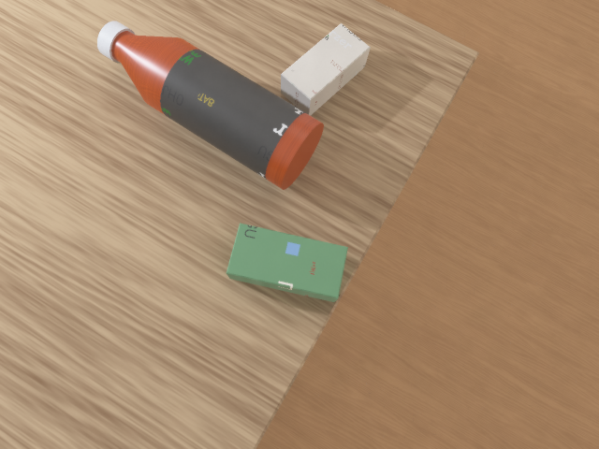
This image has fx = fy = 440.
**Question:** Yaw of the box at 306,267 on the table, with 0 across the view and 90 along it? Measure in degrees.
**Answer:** 12

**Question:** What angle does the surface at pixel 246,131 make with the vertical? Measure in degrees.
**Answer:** 57

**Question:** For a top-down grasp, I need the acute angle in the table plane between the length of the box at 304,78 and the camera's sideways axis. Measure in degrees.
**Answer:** 46

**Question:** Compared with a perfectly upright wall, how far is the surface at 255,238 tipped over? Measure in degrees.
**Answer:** 90

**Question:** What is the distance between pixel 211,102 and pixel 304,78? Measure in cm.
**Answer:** 8.7

